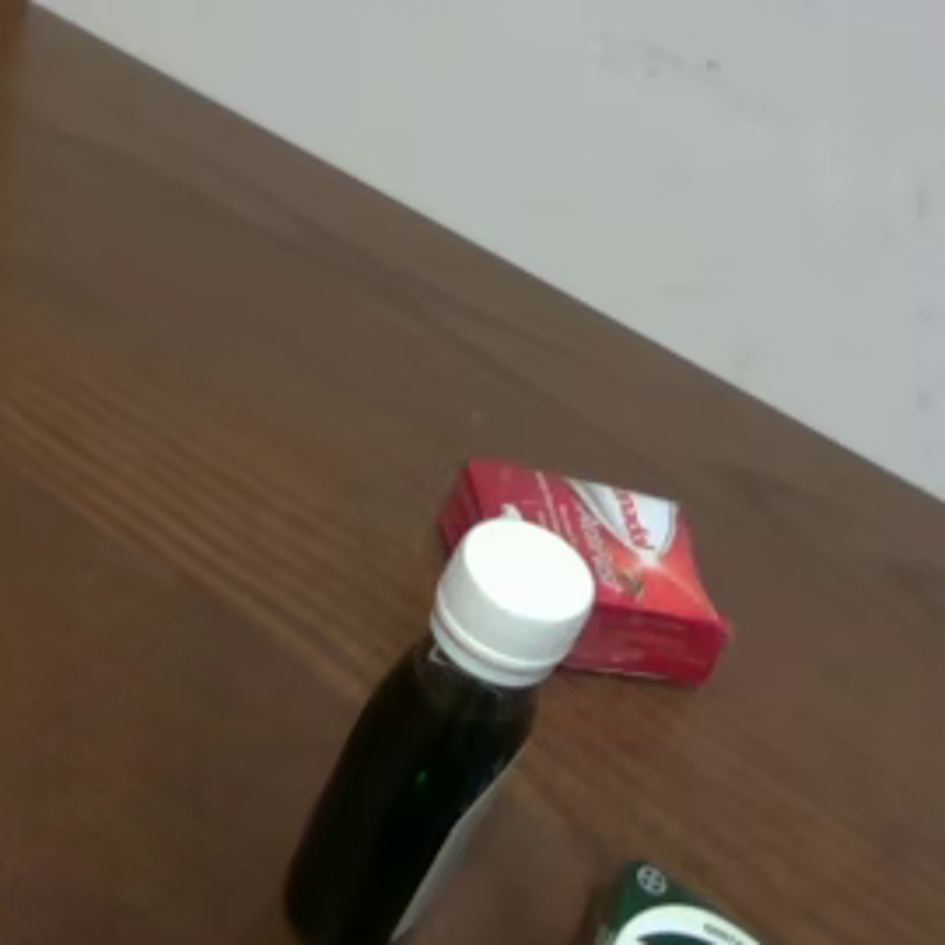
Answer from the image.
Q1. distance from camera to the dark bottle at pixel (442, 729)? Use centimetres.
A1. 22.9 cm, roughly.

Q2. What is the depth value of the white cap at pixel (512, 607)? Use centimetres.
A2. 21.7 cm.

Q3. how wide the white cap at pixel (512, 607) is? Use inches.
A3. Probably around 1.1 in.

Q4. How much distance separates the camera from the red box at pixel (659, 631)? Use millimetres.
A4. Looks like 376 mm.

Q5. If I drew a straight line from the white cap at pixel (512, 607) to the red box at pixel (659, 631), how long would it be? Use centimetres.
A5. Estimated: 17.1 cm.

